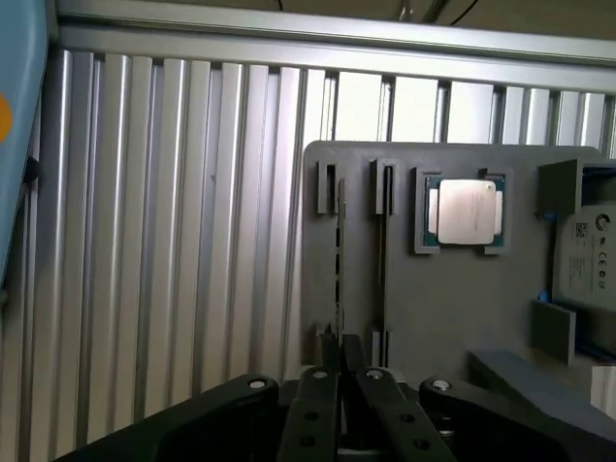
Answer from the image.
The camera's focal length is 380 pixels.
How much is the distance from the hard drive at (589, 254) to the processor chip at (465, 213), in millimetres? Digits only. 74
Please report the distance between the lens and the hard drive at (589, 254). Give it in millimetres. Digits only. 227
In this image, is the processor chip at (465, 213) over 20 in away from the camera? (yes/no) No.
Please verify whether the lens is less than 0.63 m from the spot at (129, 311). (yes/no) Yes.
